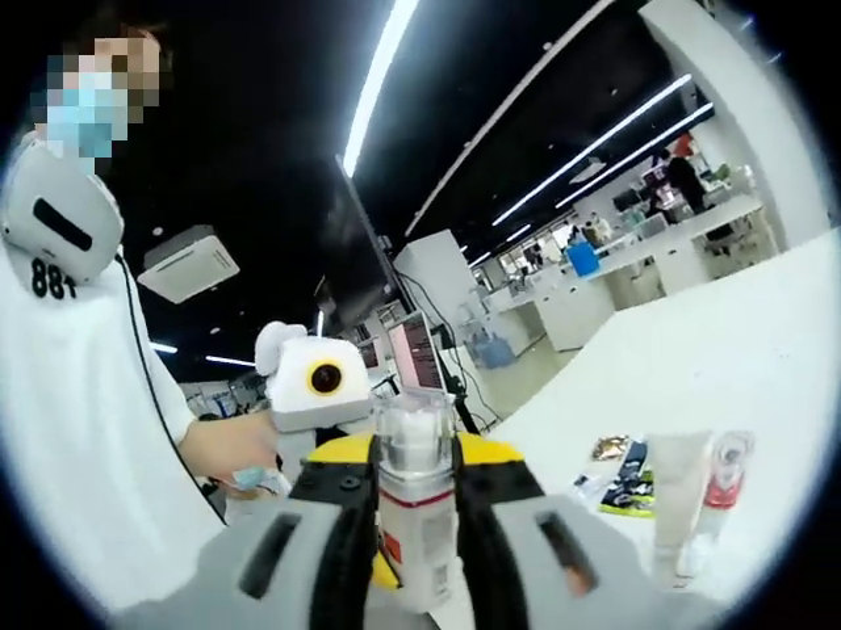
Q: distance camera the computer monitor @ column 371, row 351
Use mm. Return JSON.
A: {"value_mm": 1694}
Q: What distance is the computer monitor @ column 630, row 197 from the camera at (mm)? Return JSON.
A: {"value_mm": 3567}
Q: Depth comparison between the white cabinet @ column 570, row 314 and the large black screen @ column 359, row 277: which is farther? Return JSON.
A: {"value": "white cabinet"}
